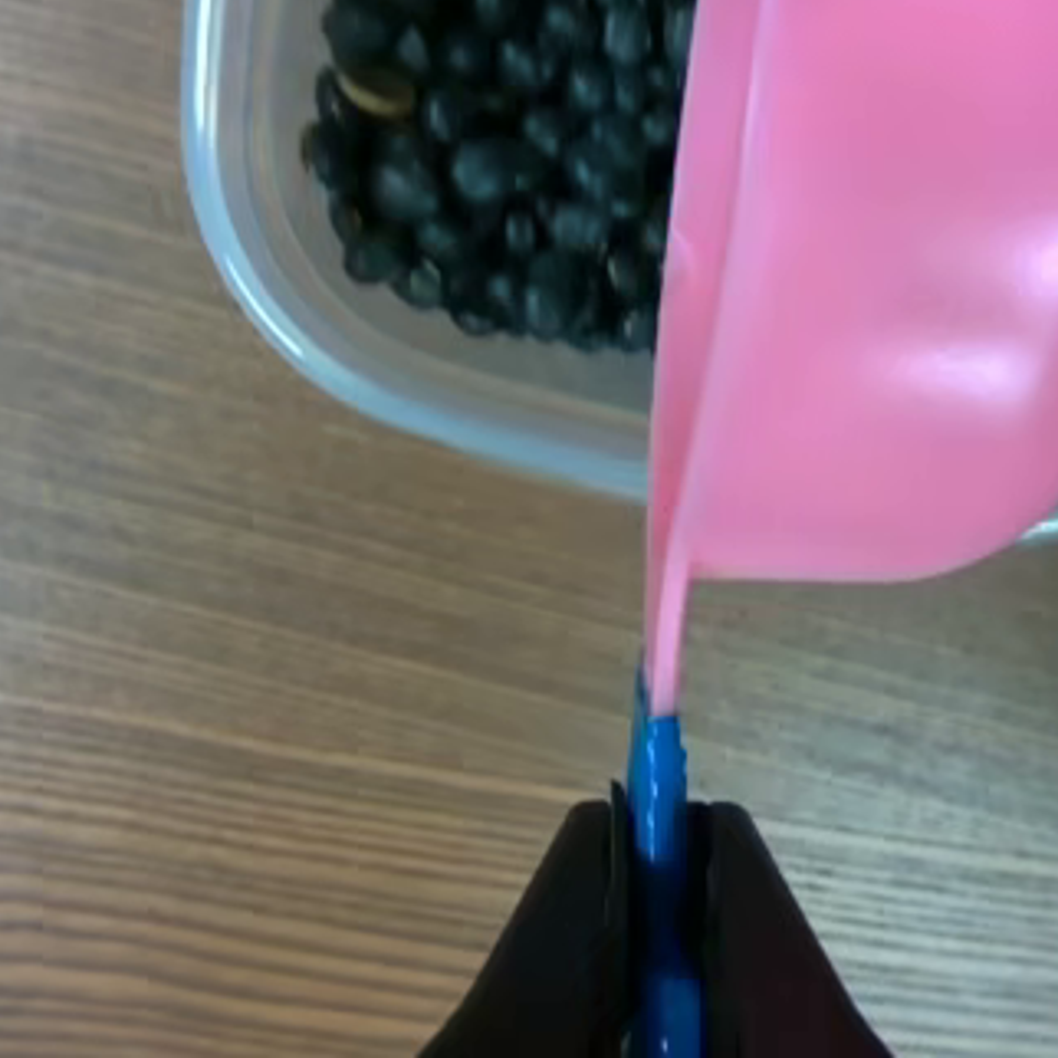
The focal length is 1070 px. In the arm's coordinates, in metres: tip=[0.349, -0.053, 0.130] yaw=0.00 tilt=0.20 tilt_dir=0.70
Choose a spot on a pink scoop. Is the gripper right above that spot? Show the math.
Pink scoop: at (954, 116)
Spot straight below the gripper: (563, 435)
Error right in the image ≈ 0.023 m
Error up in the image ≈ 0.062 m
Image right, in the arm's axes = (cos(yaw), sin(yaw)) = (cos(0.00), sin(0.00)) = (1.000, 0.000)
Image up, in the arm's axes = (-sin(yaw), cos(yaw)) = (0.000, 1.000)
Move = error right × image right + error up × image up = 0.023 × (1.000, 0.000) + 0.062 × (0.000, 1.000) = (0.023, 0.062) m
New position = tip + move = (0.349, -0.053) + (0.023, 0.062) = (0.372, 0.009) m
Distance to move = √(0.023² + 0.062²) = 0.066 m
Lined up (within 0.02 m)? 0.066 ≥ 0.02, so no
